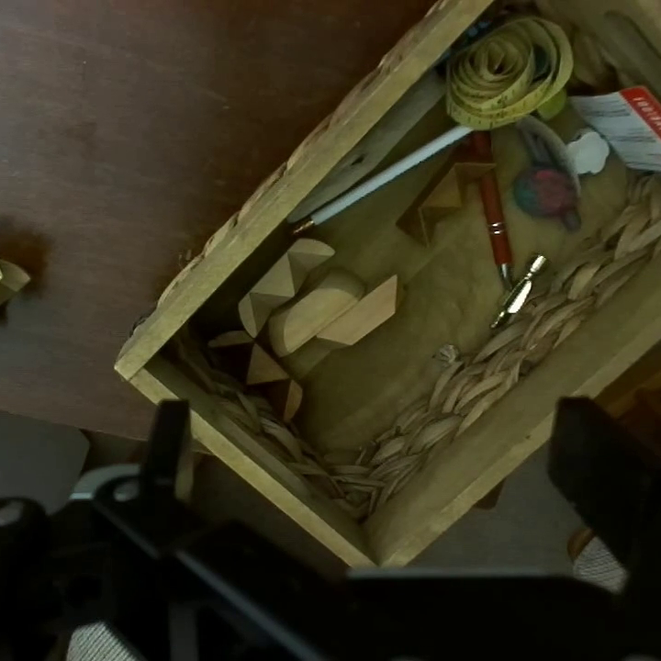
Were the wrist camera rolled upside down about its lens axis, would the coiled yellow tape show up to the left or right of the red-and-white card at [646, 128]?
Right
If the camera swivels sideways, in which direction, left or right, does the red-and-white card at [646, 128] get centred before it is lost?
Right
